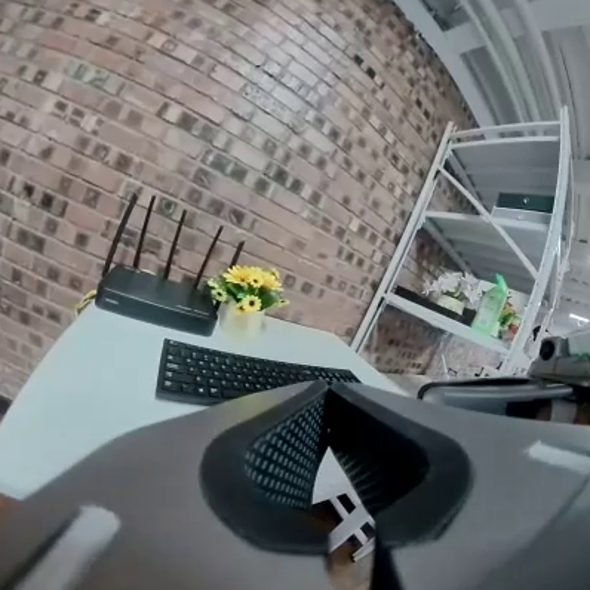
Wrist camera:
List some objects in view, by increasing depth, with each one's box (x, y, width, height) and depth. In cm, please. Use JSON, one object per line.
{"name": "black keyboard", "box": [156, 339, 203, 66], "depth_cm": 27.6}
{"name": "black wifi router", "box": [95, 194, 127, 141], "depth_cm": 42.5}
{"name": "yellow flower pot", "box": [219, 302, 46, 37], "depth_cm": 50.4}
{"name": "green bottle", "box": [471, 274, 37, 64], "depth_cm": 69.3}
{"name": "white metal shelf", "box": [385, 294, 123, 60], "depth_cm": 72.8}
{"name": "white flower bouquet", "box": [424, 271, 59, 43], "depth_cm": 79.7}

